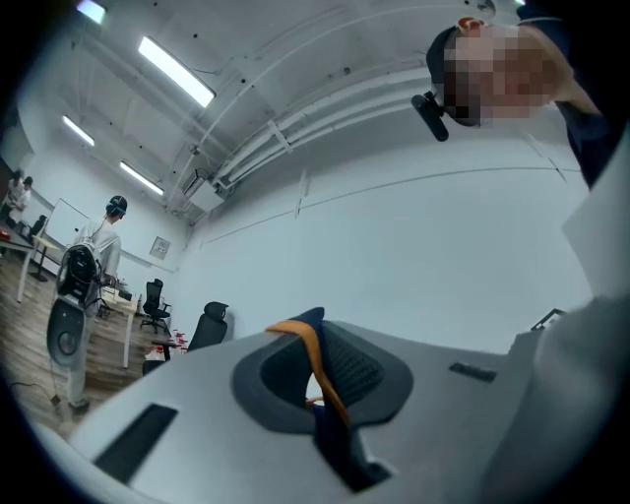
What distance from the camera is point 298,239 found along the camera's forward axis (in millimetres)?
1220

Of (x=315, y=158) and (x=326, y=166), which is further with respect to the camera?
(x=315, y=158)

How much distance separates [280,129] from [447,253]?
65.82 inches

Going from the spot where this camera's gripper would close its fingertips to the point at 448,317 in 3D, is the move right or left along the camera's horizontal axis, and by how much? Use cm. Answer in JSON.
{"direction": "right", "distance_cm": 60.4}

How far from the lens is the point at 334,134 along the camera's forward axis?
1.811m

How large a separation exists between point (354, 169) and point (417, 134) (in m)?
0.772

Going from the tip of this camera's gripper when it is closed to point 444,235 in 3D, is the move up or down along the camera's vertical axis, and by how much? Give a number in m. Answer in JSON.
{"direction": "up", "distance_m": 0.134}

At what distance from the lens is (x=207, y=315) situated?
120.6 cm

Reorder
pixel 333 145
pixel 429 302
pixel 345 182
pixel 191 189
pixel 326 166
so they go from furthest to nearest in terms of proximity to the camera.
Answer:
pixel 191 189
pixel 333 145
pixel 326 166
pixel 345 182
pixel 429 302

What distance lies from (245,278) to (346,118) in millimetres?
1799

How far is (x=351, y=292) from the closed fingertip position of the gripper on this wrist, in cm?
76.1

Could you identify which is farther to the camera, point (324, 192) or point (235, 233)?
point (235, 233)

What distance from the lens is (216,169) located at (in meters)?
2.166

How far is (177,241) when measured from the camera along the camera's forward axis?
336.0cm

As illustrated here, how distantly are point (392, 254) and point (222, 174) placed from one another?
2345 millimetres

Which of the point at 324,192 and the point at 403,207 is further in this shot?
the point at 324,192

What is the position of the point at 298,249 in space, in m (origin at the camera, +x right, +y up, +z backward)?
(-0.139, 0.007, -1.173)

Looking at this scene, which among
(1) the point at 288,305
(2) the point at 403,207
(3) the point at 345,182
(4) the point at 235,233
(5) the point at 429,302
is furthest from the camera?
(4) the point at 235,233

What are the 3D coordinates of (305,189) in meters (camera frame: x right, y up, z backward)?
(-0.113, 0.659, -1.531)

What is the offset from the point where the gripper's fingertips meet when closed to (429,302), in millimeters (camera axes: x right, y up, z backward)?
(538, -199, -481)

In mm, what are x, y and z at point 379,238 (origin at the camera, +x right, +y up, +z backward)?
(387, 72, -864)

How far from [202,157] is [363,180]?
294.0cm

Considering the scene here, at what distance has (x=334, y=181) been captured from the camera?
4.399 ft

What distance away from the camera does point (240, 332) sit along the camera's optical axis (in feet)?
3.719

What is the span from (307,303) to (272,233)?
829mm

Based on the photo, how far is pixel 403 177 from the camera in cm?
94.9

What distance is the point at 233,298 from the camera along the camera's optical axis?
4.472ft
